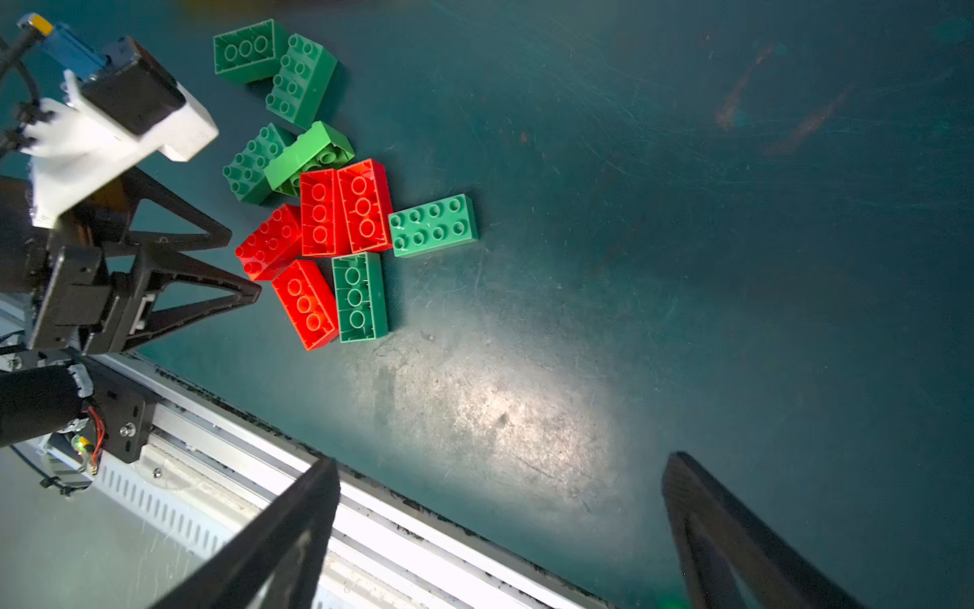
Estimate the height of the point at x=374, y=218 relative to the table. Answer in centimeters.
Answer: Its height is 1.6cm.
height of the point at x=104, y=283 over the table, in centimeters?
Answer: Its height is 12.0cm.
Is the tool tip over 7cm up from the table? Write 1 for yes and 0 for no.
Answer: 1
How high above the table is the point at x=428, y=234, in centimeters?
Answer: It's 1.7cm up.
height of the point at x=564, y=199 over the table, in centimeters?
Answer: Its height is 0.0cm.
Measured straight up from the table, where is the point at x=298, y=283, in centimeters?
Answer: It's 1.8cm up.
